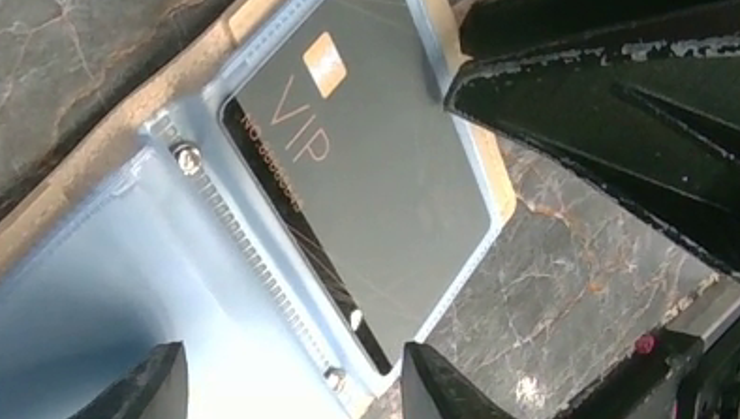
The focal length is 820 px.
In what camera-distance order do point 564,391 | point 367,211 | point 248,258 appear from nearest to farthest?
point 248,258 → point 367,211 → point 564,391

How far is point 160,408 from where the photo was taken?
0.114m

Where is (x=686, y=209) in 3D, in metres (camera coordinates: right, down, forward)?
(0.069, 0.000, 0.184)

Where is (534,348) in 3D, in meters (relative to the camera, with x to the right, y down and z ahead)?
(0.054, 0.046, 0.273)

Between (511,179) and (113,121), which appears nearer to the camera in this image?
(113,121)

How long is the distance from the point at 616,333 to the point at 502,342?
0.278ft

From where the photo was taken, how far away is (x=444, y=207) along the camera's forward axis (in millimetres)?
205

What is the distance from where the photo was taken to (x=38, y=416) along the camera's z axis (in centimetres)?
13.4

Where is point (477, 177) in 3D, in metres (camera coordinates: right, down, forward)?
(0.028, -0.008, 0.216)

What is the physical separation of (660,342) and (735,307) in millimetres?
67

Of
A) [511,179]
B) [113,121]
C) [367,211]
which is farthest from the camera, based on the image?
[511,179]

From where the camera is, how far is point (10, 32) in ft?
0.408

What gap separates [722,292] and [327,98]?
315 millimetres

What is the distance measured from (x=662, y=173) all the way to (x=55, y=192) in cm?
12.6

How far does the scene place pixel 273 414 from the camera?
6.97 inches

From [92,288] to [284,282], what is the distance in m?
0.044

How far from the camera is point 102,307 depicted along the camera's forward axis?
0.459 ft

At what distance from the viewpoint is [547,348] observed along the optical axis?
11.03 inches

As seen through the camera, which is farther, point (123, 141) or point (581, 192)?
point (581, 192)

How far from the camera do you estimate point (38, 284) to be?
0.132m

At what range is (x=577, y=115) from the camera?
0.177 metres

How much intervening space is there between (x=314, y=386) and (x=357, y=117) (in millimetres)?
62

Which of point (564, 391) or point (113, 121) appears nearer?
point (113, 121)
